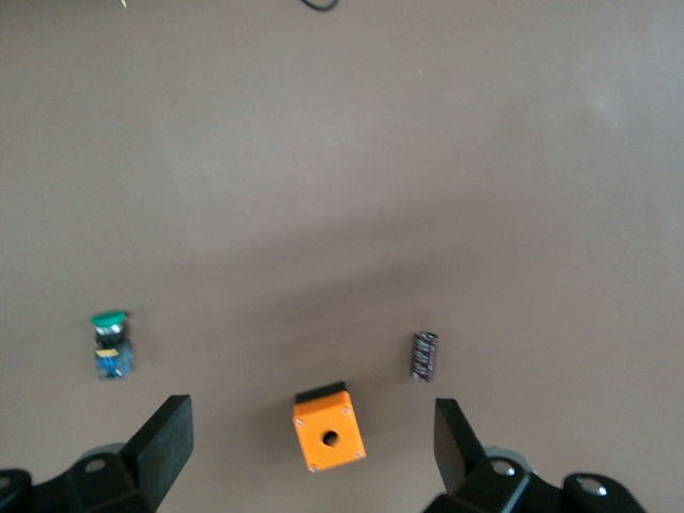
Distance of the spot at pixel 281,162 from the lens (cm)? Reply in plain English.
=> That's 51.3 centimetres.
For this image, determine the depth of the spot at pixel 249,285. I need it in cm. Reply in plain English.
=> That's 53.6 centimetres.
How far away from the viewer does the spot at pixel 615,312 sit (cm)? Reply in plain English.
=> Maybe 59.8 centimetres.
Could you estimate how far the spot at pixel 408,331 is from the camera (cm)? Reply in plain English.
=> It's about 57.0 centimetres away.
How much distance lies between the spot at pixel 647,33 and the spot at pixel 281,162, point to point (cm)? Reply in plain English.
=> Somewhere around 50.1 centimetres.
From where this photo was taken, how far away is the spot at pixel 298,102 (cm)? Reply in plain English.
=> I'd estimate 50.2 centimetres.
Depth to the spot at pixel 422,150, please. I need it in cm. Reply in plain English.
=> Estimated at 52.8 centimetres.
